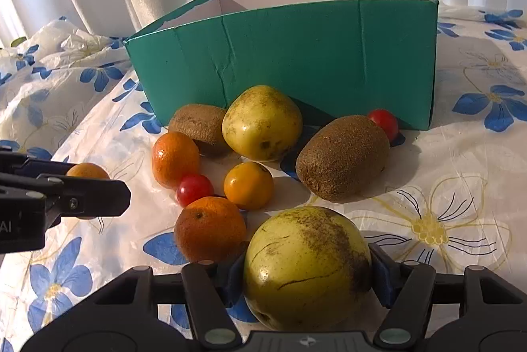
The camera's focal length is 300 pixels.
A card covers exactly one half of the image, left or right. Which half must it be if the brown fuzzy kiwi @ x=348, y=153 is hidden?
right
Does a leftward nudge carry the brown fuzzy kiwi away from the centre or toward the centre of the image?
toward the centre
